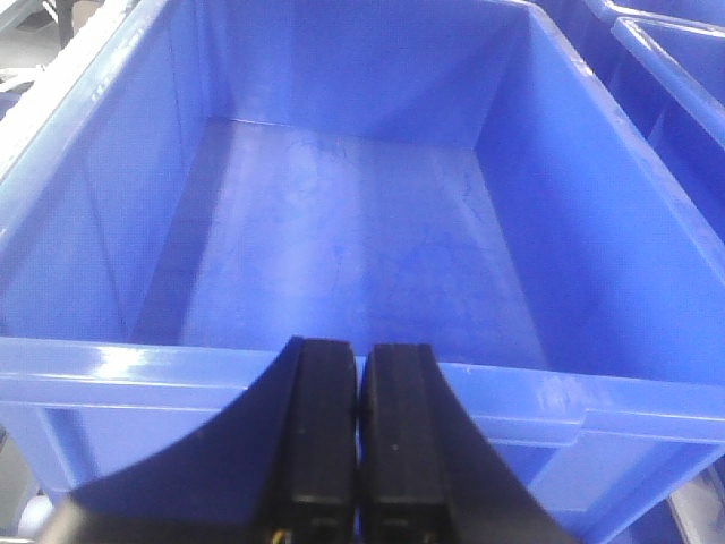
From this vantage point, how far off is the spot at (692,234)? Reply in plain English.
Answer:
It's about 30 centimetres away.
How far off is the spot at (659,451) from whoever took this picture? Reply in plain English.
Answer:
Looks like 26 centimetres.
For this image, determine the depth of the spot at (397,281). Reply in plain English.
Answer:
Roughly 47 centimetres from the viewpoint.
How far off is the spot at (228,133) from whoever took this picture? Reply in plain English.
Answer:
The camera is 60 centimetres from the spot at (228,133).
